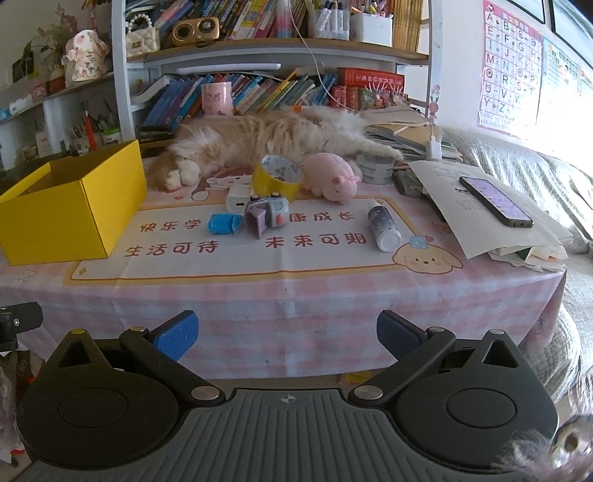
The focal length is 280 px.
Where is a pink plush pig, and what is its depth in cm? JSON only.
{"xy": [333, 176], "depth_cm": 41.3}
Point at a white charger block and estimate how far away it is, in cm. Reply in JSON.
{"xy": [237, 198], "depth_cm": 41.3}
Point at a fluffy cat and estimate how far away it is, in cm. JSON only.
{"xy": [270, 135], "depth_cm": 56.8}
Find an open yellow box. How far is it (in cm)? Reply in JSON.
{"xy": [70, 207], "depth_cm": 27.0}
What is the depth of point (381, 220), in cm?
34.1
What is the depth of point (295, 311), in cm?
28.0
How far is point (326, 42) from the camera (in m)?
0.59
